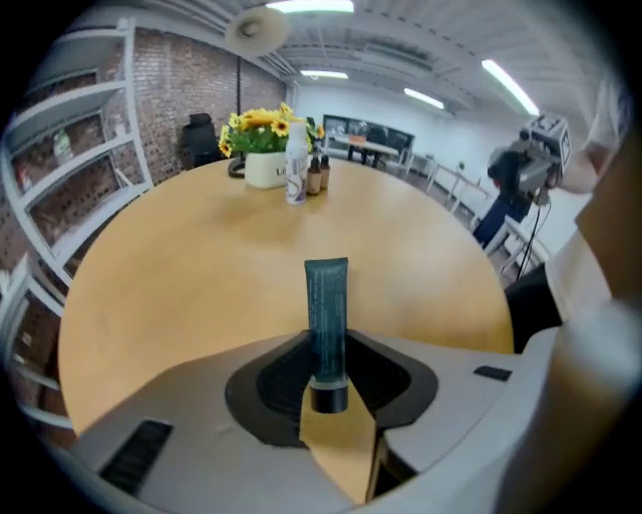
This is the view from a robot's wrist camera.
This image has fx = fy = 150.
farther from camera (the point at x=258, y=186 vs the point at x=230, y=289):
point at x=258, y=186
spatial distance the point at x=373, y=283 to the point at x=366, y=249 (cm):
6.1
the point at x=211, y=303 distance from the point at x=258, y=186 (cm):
28.0
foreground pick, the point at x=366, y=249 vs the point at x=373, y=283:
point at x=373, y=283
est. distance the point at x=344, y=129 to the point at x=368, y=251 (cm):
609.1
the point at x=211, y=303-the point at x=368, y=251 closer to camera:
point at x=211, y=303
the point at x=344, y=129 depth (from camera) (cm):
443.2
